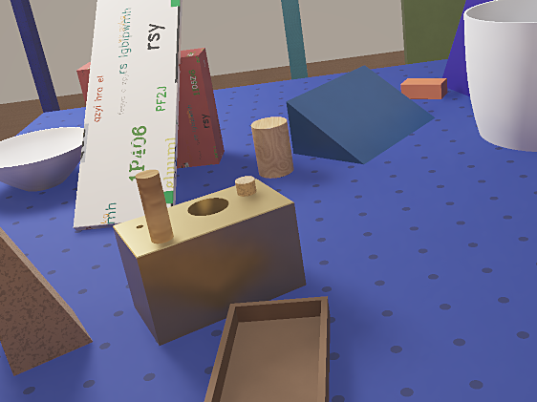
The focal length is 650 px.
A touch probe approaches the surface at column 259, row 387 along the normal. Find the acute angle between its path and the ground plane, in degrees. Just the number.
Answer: 90
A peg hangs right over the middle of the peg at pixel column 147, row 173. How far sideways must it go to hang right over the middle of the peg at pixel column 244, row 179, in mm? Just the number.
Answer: 65
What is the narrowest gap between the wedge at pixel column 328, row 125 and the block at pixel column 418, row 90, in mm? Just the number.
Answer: 49
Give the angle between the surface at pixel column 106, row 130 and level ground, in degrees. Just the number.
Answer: 41
